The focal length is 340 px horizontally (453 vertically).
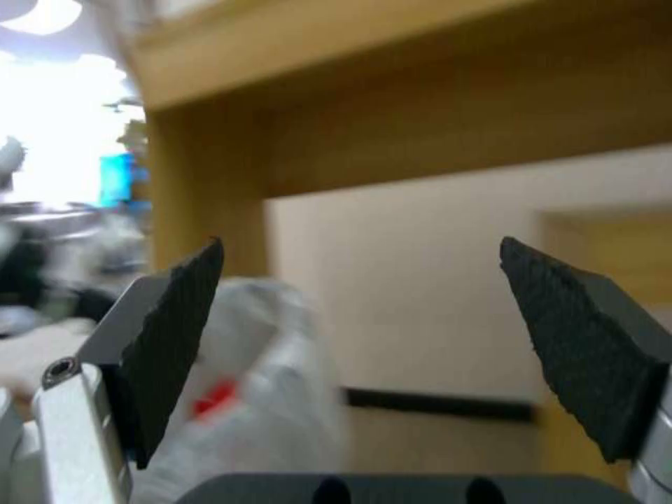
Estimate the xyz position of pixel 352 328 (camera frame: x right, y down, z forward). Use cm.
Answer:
(5.5, 20.2, 118.2)

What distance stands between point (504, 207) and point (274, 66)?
764 millimetres

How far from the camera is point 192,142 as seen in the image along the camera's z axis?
0.619m

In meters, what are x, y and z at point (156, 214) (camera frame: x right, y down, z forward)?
(-0.294, -0.044, 0.556)

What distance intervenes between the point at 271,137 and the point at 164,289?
0.785 meters

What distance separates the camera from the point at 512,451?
0.913 m

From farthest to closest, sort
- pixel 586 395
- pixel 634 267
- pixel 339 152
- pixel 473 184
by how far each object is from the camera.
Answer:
pixel 473 184
pixel 339 152
pixel 634 267
pixel 586 395

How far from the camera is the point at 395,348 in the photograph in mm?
1135

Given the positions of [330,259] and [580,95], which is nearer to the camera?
[580,95]

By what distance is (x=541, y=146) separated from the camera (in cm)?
65.4

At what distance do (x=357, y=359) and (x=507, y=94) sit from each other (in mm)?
778

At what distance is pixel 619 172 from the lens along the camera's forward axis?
0.872m

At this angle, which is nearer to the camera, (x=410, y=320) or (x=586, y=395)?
(x=586, y=395)

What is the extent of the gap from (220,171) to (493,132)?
0.549 m

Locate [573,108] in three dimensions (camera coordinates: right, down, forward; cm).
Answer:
(44.2, -20.0, 63.0)

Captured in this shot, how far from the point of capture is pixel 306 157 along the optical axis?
31.91 inches

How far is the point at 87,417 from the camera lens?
6.1 centimetres

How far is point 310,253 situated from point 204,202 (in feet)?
1.918

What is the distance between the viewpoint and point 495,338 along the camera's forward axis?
1.022m

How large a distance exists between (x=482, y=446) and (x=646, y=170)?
681 millimetres

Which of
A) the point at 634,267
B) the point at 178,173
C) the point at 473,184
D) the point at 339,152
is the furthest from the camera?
the point at 473,184

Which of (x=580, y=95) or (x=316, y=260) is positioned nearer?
(x=580, y=95)

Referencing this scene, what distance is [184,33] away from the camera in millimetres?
518
